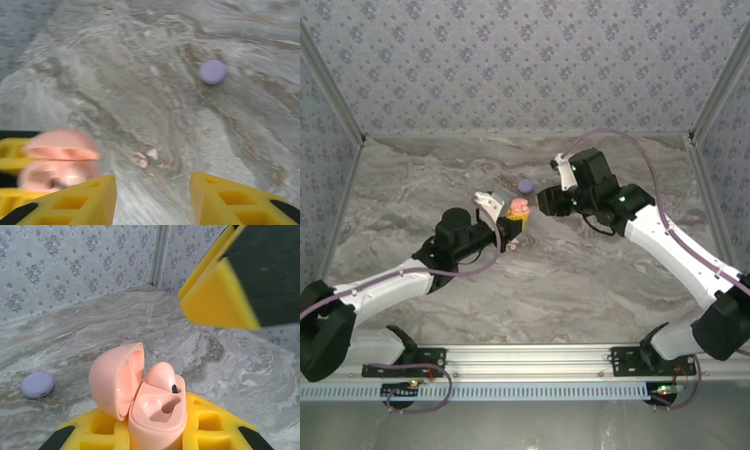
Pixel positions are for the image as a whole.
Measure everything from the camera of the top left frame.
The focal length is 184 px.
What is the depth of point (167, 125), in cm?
35.2
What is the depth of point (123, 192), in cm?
33.0
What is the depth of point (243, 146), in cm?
30.0
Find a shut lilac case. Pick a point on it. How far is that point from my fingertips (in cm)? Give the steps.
Where the fingertips would meet: at (152, 181), depth ≈ 9.4 cm
Shut lilac case: at (213, 71), depth ≈ 34.3 cm
Ahead = object depth - fingertip depth = 34.3 - 9.4 = 24.9 cm
Right of the fingertips ≈ 11.6 cm
Down from the fingertips ≈ -11.2 cm
Straight-line distance = √(ahead² + right² + down²) = √(24.9² + 11.6² + (-11.2)²) = 29.7 cm
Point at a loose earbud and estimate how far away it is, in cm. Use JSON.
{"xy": [142, 160], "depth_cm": 34.0}
